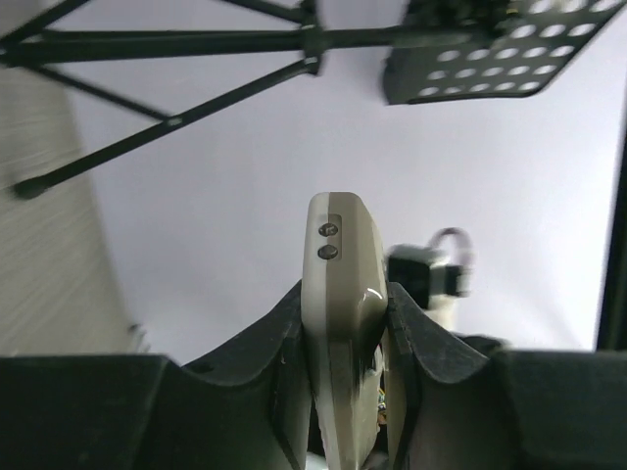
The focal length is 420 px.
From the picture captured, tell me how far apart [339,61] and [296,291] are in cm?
58.2

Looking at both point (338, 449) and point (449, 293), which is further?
point (449, 293)

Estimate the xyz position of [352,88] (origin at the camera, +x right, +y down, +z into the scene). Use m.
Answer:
(0.061, -0.227, 0.654)

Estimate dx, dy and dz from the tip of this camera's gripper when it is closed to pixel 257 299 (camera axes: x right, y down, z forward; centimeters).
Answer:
(-10.7, 9.3, 60.0)

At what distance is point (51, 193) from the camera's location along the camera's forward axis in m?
0.495

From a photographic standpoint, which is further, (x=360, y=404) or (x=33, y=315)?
(x=33, y=315)

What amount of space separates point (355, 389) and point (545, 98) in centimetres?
77.3

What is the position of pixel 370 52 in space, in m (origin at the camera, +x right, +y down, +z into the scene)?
(0.088, -0.278, 0.637)

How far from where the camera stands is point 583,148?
757 mm

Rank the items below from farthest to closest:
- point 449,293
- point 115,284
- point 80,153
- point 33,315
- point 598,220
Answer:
1. point 598,220
2. point 115,284
3. point 80,153
4. point 33,315
5. point 449,293

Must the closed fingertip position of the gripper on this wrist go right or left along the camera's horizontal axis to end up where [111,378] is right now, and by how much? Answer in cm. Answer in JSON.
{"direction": "left", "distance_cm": 2.7}

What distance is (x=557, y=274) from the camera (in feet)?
2.775

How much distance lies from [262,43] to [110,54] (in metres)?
0.144

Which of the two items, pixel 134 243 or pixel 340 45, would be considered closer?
pixel 340 45

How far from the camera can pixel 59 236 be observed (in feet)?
1.637

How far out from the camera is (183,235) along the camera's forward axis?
0.688m

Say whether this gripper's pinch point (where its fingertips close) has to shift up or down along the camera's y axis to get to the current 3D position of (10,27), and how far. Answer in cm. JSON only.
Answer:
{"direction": "up", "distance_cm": 22.8}

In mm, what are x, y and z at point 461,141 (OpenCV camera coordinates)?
(258, -162, 712)

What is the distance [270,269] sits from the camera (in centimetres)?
73.4

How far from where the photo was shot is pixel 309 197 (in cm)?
70.2

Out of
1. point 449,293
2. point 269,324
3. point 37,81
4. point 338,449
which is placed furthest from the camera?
point 37,81

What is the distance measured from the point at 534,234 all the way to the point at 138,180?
71.7 cm

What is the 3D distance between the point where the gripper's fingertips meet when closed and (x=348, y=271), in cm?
4.5

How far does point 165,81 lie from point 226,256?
27.7cm

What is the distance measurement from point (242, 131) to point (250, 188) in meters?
0.088

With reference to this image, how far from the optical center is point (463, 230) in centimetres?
77.3

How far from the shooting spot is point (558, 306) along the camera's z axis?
2.869ft
